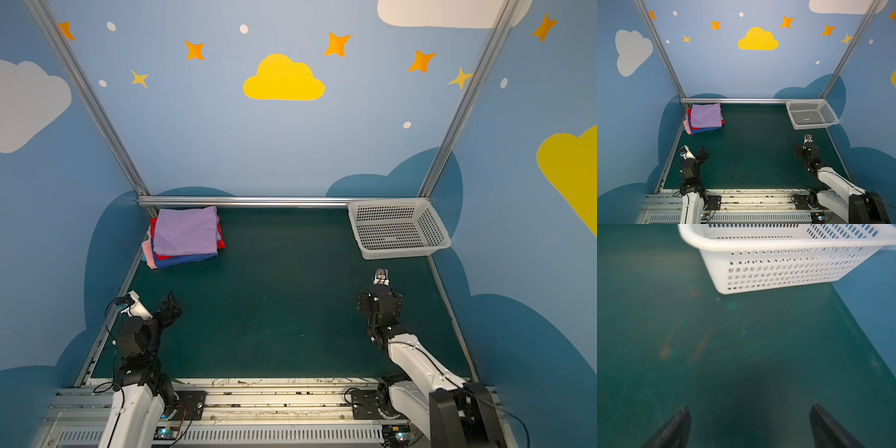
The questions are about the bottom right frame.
Which way to the white perforated basket at (783,271) from the tool tip, left or right?
Right
How far ahead of the fingertips is the white perforated basket at (783,271), measured along the gripper's pointing direction?
Approx. 18.0 cm
